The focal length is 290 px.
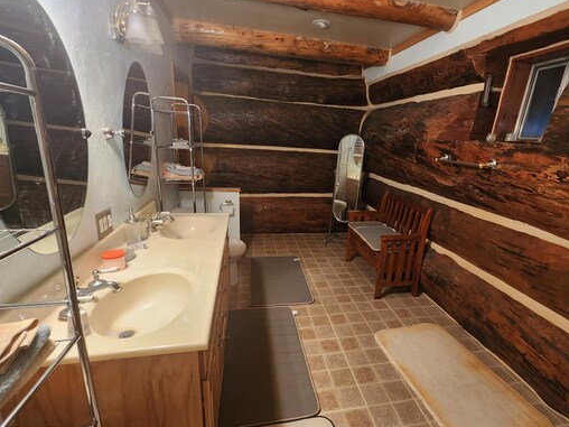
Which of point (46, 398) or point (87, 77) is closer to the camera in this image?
point (46, 398)

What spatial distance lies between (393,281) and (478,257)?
2.59ft

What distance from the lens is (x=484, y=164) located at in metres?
1.83

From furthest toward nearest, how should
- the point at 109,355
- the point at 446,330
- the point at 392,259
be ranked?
the point at 392,259
the point at 446,330
the point at 109,355

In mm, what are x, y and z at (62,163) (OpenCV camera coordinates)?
(-864, -196, 1261)

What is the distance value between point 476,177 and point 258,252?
2.41 meters

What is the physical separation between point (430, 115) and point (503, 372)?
79.8 inches

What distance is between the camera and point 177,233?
207 centimetres

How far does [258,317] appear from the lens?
2317 millimetres

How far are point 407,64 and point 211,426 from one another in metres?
3.35

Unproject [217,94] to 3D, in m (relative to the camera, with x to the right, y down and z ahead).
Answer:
(-0.78, -1.44, 3.71)

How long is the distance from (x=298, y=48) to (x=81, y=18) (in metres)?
2.41

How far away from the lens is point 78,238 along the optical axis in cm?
133

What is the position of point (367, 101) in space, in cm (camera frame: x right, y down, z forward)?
(115, -151, 390)

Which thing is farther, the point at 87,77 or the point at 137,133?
the point at 137,133

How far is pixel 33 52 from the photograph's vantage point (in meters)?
1.06

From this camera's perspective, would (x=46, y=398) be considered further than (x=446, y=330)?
No

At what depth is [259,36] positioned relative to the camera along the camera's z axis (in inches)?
126

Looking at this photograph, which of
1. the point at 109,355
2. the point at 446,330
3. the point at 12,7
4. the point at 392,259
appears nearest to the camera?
the point at 109,355

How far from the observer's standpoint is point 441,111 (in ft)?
7.72

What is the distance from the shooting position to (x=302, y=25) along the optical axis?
9.56 ft

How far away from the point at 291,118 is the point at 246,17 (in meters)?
1.22

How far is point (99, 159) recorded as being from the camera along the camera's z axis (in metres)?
1.49
